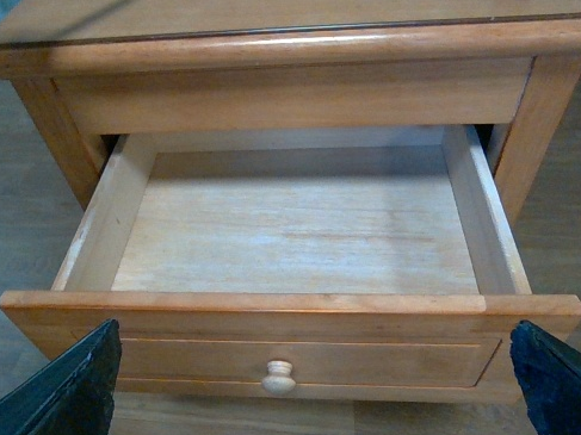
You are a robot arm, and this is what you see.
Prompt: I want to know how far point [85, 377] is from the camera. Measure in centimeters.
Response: 8.0 centimeters

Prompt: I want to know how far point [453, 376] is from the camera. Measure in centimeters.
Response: 33.7 centimeters

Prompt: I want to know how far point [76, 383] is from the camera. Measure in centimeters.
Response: 7.7 centimeters

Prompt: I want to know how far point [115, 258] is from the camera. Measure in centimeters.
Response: 43.5 centimeters

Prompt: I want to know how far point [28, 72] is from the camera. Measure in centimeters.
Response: 37.1 centimeters

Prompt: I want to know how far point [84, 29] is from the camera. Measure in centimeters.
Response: 37.1 centimeters

